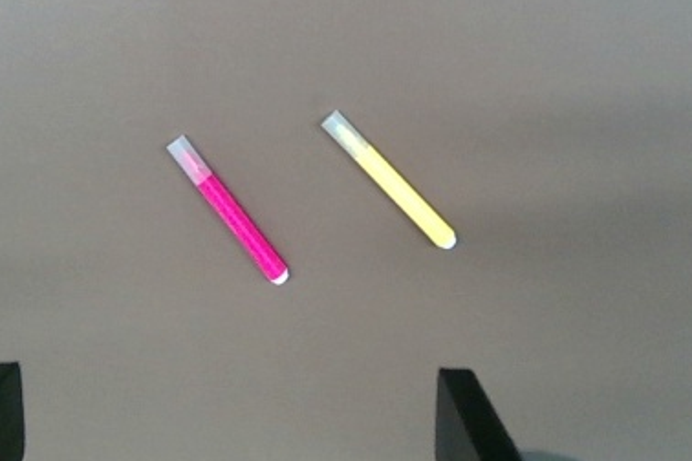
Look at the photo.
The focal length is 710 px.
**I want a half-size crop that includes the magenta-pink pen at (227, 207). Which half do I discard, right or left?**
right

**In the camera's view, should the gripper head left or right to get from the magenta-pink pen at (227, 207) to the yellow pen at (337, 125)?**
right

